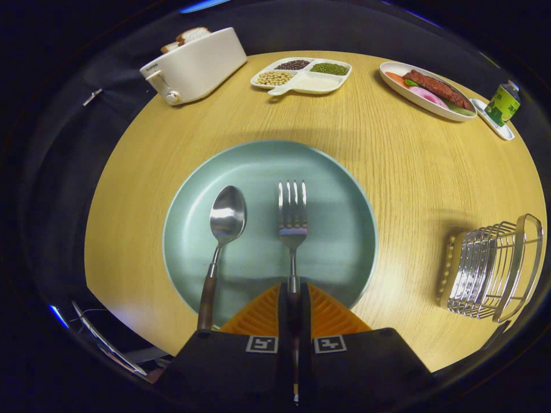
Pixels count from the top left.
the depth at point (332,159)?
About 15.9 centimetres from the camera.
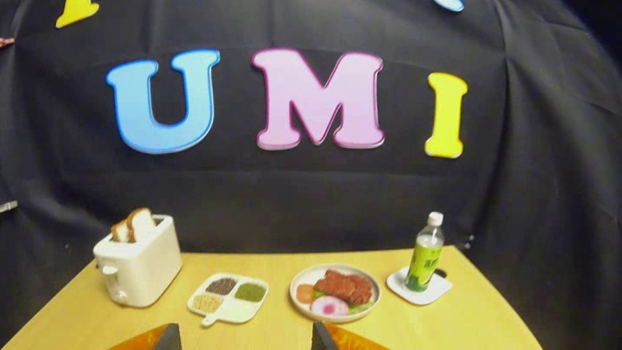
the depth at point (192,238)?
About 75.2 centimetres from the camera.
